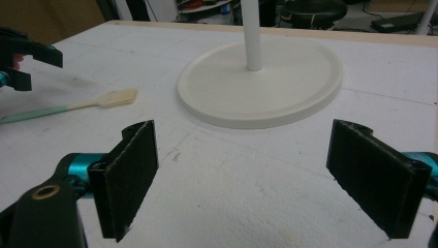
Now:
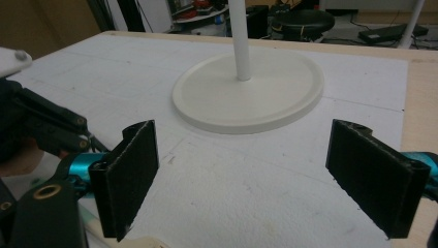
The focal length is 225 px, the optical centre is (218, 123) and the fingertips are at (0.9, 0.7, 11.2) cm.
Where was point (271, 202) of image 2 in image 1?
[287, 206]
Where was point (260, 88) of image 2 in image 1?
[273, 79]
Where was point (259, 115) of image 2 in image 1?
[272, 108]
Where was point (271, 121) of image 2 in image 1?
[285, 115]
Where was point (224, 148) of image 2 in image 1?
[234, 144]
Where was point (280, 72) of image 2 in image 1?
[294, 62]
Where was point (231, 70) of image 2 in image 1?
[241, 60]
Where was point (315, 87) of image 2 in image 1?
[333, 77]
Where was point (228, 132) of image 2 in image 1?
[238, 127]
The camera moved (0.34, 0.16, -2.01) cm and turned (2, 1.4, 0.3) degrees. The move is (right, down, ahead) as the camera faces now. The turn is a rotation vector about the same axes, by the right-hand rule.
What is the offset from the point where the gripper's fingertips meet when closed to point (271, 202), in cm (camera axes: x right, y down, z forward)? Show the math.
Match in image 1: (287, 206)
Lens distortion: small
Corrected for the turn = (287, 206) rotated by (-2, -1.4, -0.3) degrees = (282, 214)
Disparity in y = 214 - 202 = 12 px
Pixels from centre = 214 - 123 = 91 px
Depth = (focal length · move down - pixels from centre · move ahead) / disparity = (225 · 0.16 - 91 · (-2.01)) / 12 = (36 - (-182.91)) / 12 = 218.91 / 12 = 18.2 cm
Right of the camera = (x - centre x) · depth / focal length = (271 - 218) · 18.2 / 225 = 4.3 cm
Down from the camera = (y - centre y) · depth / focal length = (202 - 123) · 18.2 / 225 = 6.4 cm
Offset = (right, down, depth) - fingertips = (4.3, 6.4, 18.2) - (0.9, 0.7, 11.2) = (3.4, 5.7, 7.0) cm
Between the fingers? no
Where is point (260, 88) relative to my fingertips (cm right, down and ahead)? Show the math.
Match in image 1: (273, 79)
Lens distortion: small
Corrected for the turn = (273, 79) rotated by (-2, -1.4, -0.3) degrees = (267, 87)
Disparity in x = 267 - 260 = 7 px, too small to triangulate
Depth ≈ 28.7 cm
Right of the camera = (x - centre x) · depth / focal length = (260 - 218) · 28.7 / 225 = 5.4 cm
Down from the camera = (y - centre y) · depth / focal length = (88 - 123) · 28.7 / 225 = -4.5 cm
Offset = (right, down, depth) - fingertips = (5.4, -4.5, 28.7) - (0.9, 0.7, 11.2) = (4.5, -5.2, 17.5) cm
Between the fingers? no
